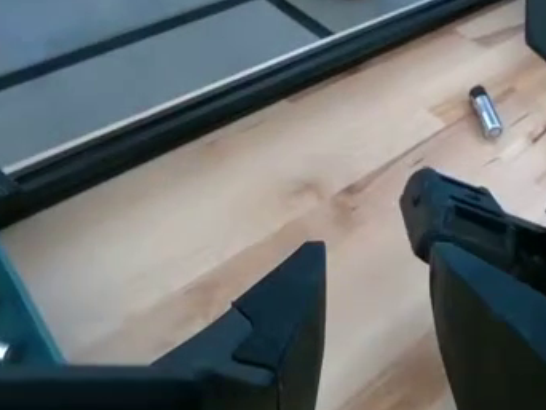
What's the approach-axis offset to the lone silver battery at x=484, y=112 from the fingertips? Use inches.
Estimated 11.8 inches.
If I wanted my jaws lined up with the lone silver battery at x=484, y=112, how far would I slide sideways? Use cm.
10.7 centimeters to the right, roughly.
